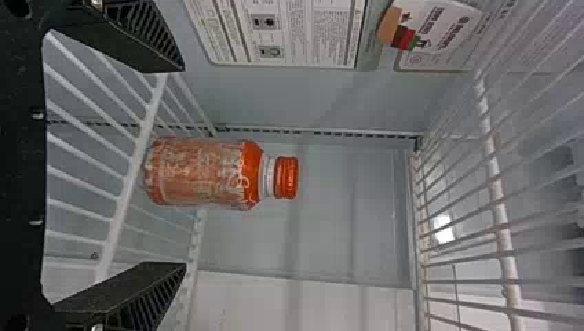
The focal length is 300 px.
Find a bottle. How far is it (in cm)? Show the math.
Pixel: (201, 171)
Edge pixels: (143, 169), (296, 178)
Apparent span = √((296 - 143)² + (178 - 169)²) = 153 px
True span ≈ 12.9 cm
Distance = focal length × true span / apparent span = 300 × 12.9 / 153 = 25.3 cm
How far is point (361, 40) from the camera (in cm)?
25.3
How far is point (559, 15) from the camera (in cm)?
15.9
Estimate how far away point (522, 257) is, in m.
0.37
